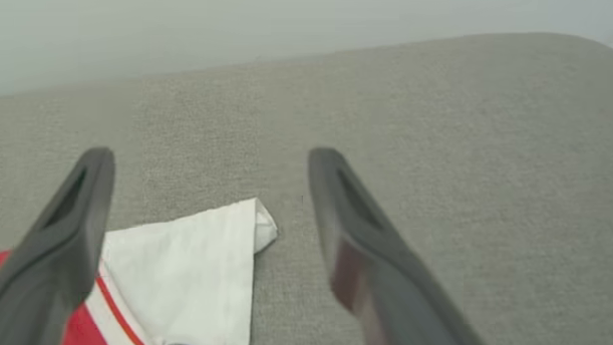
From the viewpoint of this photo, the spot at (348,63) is 0.463 meters away.
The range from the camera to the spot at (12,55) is 0.604 meters.
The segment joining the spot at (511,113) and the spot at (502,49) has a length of 0.113 meters.
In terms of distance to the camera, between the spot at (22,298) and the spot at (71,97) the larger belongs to the spot at (71,97).
